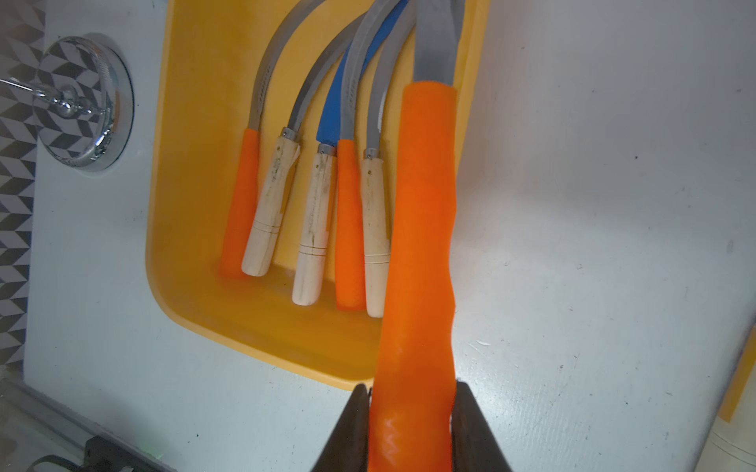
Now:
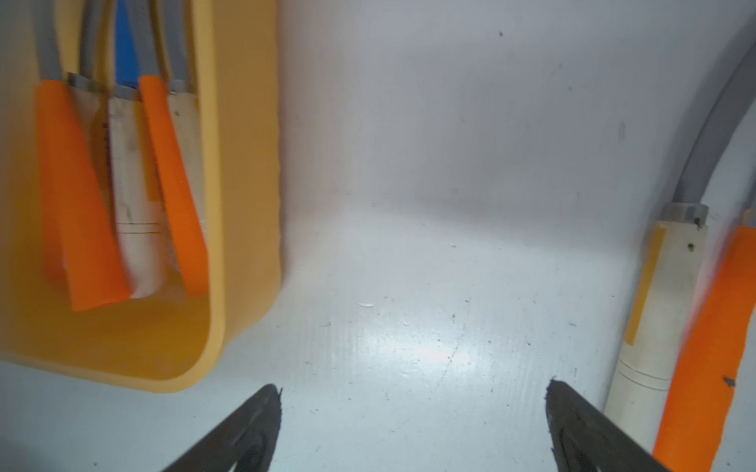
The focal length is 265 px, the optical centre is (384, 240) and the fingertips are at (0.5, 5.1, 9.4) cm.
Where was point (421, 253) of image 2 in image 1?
[541, 309]
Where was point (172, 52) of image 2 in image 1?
[370, 126]
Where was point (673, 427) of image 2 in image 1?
out of view
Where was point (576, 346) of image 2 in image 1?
[670, 413]
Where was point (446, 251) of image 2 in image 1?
[563, 313]
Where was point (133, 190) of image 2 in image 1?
[319, 222]
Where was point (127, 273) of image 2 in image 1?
[301, 285]
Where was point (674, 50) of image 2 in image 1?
out of view
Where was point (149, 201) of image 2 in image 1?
[325, 231]
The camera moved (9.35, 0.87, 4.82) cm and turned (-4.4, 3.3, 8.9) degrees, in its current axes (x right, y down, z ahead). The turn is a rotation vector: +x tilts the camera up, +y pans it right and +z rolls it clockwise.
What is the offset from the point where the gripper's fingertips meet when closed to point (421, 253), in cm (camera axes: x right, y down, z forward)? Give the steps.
In image 1: (541, 309)
Lens distortion: small
With the camera's turn undone = (541, 309) rotated by (4.4, -3.3, -8.9) degrees = (526, 263)
Disparity in x = 526 - 421 = 105 px
Pixels from centre = 526 - 384 = 142 px
Depth = (focal length × move right - pixels from centre × move ahead) / disparity = (265 × 9.35 - 142 × 4.82) / 105 = (2477.75 - 684.44) / 105 = 1793.31 / 105 = 17.1 cm
Right of the camera = (x - centre x) × depth / focal length = (421 - 384) × 17.1 / 265 = 2.4 cm
Down from the camera = (y - centre y) × depth / focal length = (253 - 240) × 17.1 / 265 = 0.8 cm
From the fingertips = (right, down, depth) - fingertips = (2.4, 0.8, 17.1) - (0.5, 5.1, 9.4) = (1.9, -4.3, 7.7) cm
Between the fingers? no
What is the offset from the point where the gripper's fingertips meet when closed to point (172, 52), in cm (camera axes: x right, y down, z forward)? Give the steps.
In image 1: (370, 126)
Lens distortion: small
With the camera's turn undone = (370, 126) rotated by (4.4, -3.3, -8.9) degrees = (334, 105)
Disparity in x = 334 - 172 = 162 px
Pixels from centre = 334 - 384 = -50 px
Depth = (focal length × move right - pixels from centre × move ahead) / disparity = (265 × 9.35 - (-50) × 4.82) / 162 = (2477.75 - (-241)) / 162 = 2718.75 / 162 = 16.8 cm
Right of the camera ≈ -13.5 cm
Down from the camera ≈ -11.1 cm
From the fingertips = (right, down, depth) - fingertips = (-13.5, -11.1, 16.8) - (0.5, 5.1, 9.4) = (-14.0, -16.2, 7.4) cm
Between the fingers? no
